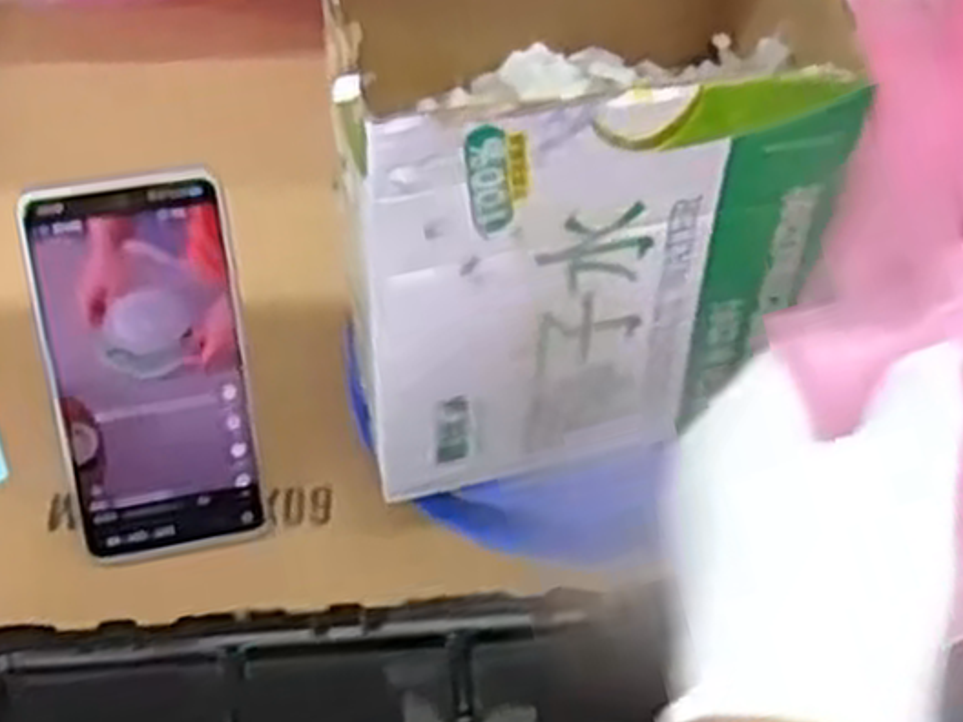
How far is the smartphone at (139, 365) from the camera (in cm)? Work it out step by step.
Edge pixels: (114, 182), (172, 553)
True size across the line of sight ≈ 15.5 cm
Size in pixels = √((172 - 114)² + (553 - 182)²) = 376 px
Focal length ≈ 1430 px
Depth = focal length × true size / size in pixels = 1430 × 15.5 / 376 = 58.9 cm
